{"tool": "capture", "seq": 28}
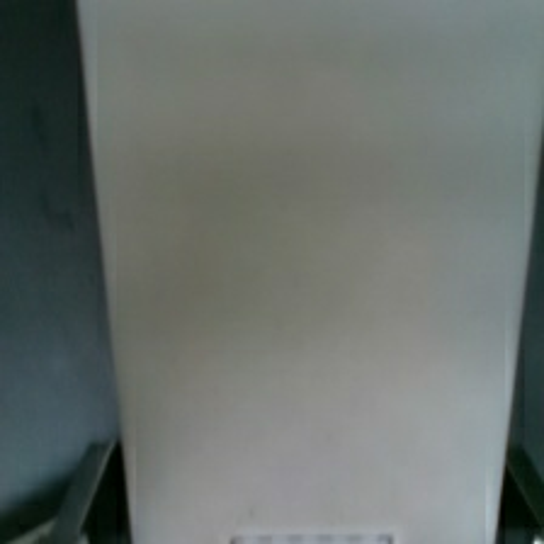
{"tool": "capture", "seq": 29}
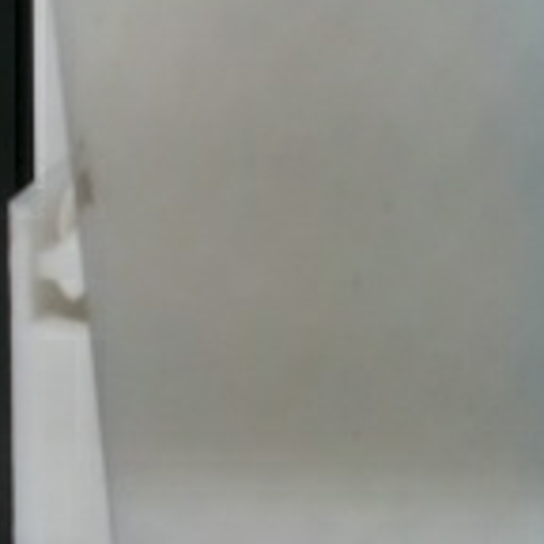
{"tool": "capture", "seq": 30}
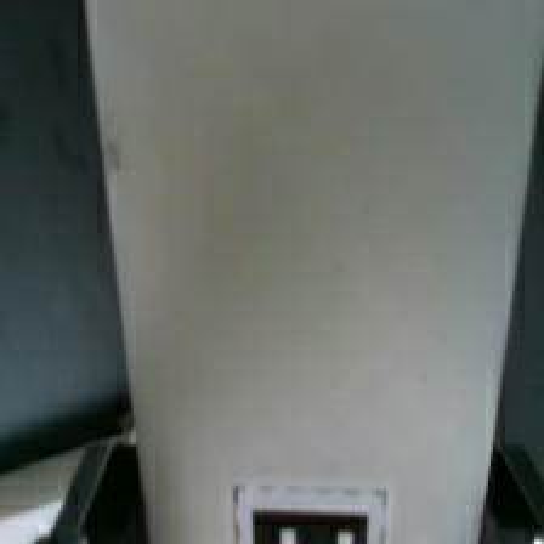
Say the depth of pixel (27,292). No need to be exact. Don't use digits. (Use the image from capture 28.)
Twenty-three centimetres.
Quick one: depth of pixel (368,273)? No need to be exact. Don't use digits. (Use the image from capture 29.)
Seven centimetres.
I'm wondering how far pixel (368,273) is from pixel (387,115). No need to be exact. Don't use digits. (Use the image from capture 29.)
One centimetre.
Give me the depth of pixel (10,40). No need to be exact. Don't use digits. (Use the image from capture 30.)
Twenty-one centimetres.
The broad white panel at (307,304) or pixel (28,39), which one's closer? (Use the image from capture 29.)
The broad white panel at (307,304).
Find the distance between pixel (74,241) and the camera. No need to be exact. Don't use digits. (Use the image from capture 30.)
Twenty-three centimetres.
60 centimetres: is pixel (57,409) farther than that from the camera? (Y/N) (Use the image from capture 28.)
N.
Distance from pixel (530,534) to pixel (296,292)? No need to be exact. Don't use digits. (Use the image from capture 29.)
Three centimetres.
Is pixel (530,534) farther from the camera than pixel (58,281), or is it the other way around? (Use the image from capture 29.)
Pixel (58,281).
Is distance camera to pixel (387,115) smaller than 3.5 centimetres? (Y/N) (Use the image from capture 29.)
N.
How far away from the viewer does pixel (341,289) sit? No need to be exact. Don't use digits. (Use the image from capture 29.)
Seven centimetres.
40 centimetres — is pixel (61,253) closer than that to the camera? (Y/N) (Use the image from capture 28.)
Y.
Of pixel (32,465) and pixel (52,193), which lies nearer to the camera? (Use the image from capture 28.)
Pixel (52,193).
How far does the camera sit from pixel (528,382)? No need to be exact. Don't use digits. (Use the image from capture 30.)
Twenty-six centimetres.
